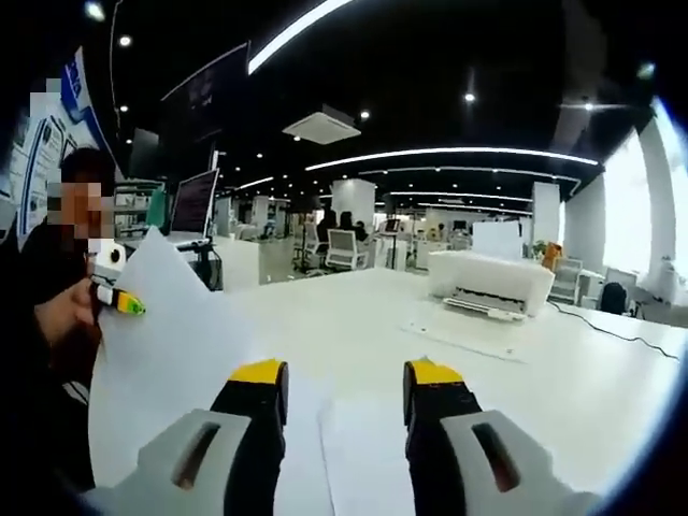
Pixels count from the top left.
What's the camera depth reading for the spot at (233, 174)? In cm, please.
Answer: 502.3cm
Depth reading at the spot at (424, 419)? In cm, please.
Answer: 5.9cm
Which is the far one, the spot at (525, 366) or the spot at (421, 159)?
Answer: The spot at (421, 159)
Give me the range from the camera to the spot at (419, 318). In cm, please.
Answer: 51.9cm
